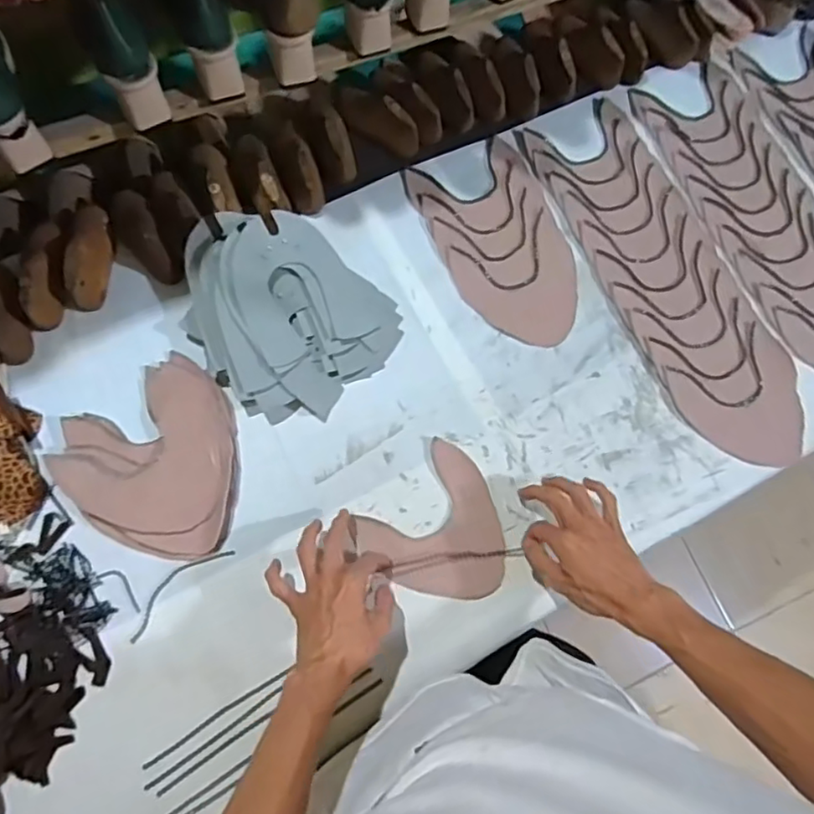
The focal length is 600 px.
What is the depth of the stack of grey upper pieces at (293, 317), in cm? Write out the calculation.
Opposite edges: (187, 317), (400, 317)
Physical span ≈ 24.7 cm
Span in pixels = 400 − 187 = 213 px
Distance = focal length × physical span ÷ span in pixels = 600 × 24.7 ÷ 213 = 69.6 cm
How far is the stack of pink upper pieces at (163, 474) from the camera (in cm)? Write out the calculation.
Opposite edges: (173, 352), (173, 560)
Physical span ≈ 23.1 cm
Span in pixels = 560 − 352 = 208 px
Distance = focal length × physical span ÷ span in pixels = 600 × 23.1 ÷ 208 = 66.6 cm
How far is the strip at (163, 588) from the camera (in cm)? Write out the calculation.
Opposite edges: (130, 642), (233, 550)
Physical span ≈ 14.9 cm
Span in pixels = √((233 − 130)² + (642 − 550)²) = 138 px
Distance = focal length × physical span ÷ span in pixels = 600 × 14.9 ÷ 138 = 64.8 cm
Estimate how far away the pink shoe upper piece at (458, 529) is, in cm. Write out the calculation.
Opposite edges: (435, 438), (481, 598)
Physical span ≈ 18.8 cm
Span in pixels = √((481 − 435)² + (598 − 438)²) = 166 px
Distance = focal length × physical span ÷ span in pixels = 600 × 18.8 ÷ 166 = 68.0 cm
